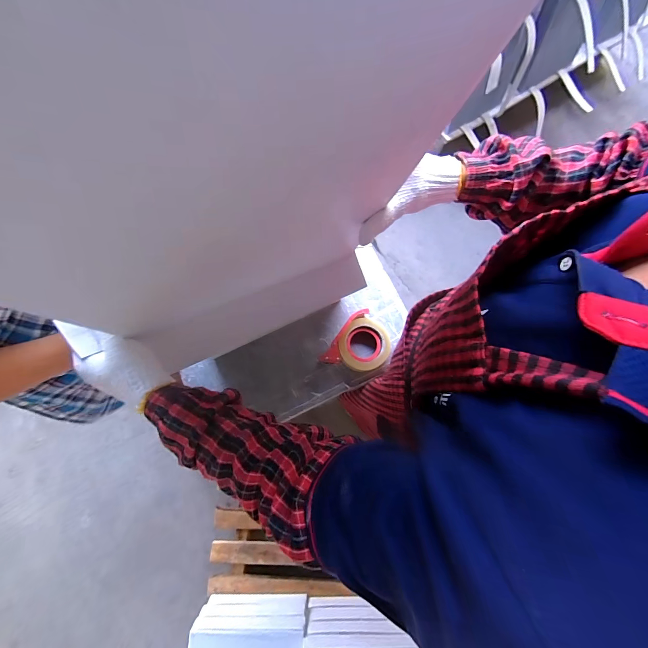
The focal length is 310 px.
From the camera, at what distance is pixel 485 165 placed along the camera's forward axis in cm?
34.0

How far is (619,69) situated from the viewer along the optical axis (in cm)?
144.3

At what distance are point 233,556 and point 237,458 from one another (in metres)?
1.012

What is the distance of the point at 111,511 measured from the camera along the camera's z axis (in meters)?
1.124

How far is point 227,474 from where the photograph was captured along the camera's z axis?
11.42 inches

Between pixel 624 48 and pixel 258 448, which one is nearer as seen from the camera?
pixel 258 448

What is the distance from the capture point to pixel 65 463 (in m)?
1.132

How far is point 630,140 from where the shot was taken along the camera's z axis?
300mm

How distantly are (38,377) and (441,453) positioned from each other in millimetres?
493

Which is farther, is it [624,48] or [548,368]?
[624,48]

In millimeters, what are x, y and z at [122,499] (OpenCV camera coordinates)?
(-735, 639, 1126)

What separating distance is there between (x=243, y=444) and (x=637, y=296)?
0.296 m

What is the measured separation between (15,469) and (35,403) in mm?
1028

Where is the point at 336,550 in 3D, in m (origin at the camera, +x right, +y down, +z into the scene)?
(0.009, 0.162, 0.221)

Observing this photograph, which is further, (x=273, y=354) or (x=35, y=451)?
(x=35, y=451)

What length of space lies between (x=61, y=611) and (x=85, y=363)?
134.4cm

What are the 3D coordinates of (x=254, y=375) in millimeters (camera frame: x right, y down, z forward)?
(-145, 107, 645)

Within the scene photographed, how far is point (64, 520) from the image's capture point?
44.35 inches

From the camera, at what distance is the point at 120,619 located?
1.052 metres

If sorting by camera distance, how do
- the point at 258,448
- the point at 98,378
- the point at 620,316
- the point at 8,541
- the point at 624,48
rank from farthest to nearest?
1. the point at 624,48
2. the point at 8,541
3. the point at 98,378
4. the point at 258,448
5. the point at 620,316

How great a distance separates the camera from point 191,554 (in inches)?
43.49

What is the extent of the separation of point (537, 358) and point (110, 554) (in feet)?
4.958

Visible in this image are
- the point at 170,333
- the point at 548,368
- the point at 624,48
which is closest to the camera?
the point at 548,368
